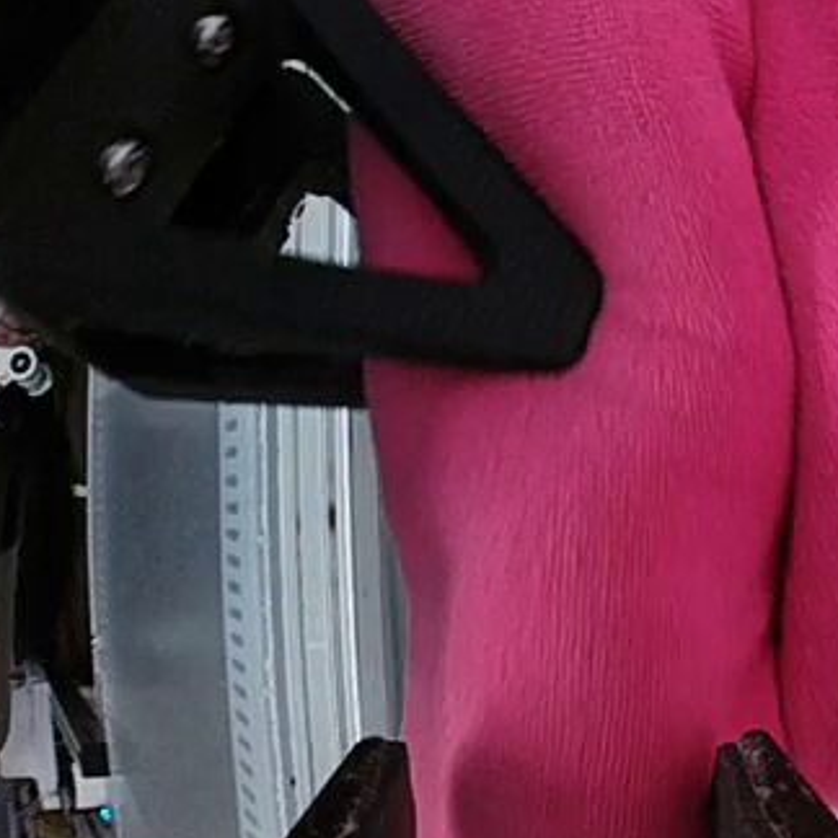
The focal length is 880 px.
What horizontal-and-vertical displacement aligns the gripper with the hot pink towel at pixel (790, 446)?
A) left: 0.03 metres, down: 0.02 metres
B) left: 0.03 metres, up: 0.02 metres
C) right: 0.03 metres, down: 0.02 metres
D) right: 0.03 metres, up: 0.02 metres
D
What is the remaining forward travel for the fingers to reach the hot pink towel at pixel (790, 446)?
A) 0.05 metres
B) 0.03 metres
B
